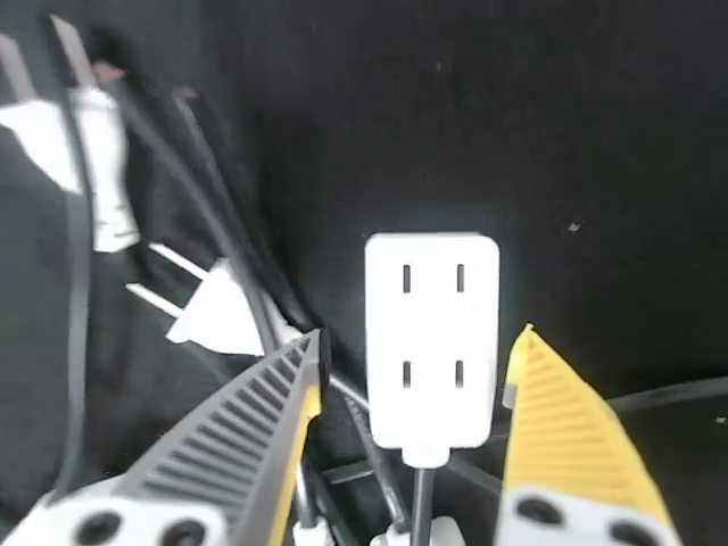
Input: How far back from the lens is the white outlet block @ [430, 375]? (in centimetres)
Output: 10.8
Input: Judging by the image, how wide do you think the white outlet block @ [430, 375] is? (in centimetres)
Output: 2.8
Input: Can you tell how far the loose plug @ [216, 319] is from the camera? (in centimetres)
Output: 12.5
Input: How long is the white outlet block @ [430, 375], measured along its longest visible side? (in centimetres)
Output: 5.1
